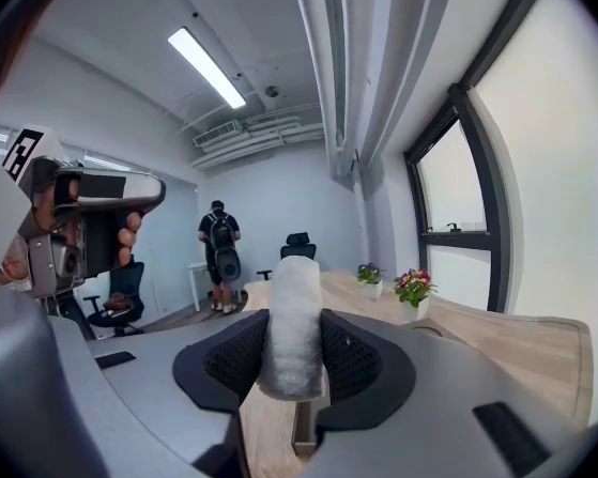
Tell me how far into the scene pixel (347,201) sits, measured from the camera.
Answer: Around 261 cm.
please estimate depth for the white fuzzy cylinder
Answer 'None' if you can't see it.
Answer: Estimated at 10 cm.
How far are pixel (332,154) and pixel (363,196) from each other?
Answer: Looks like 73 cm.
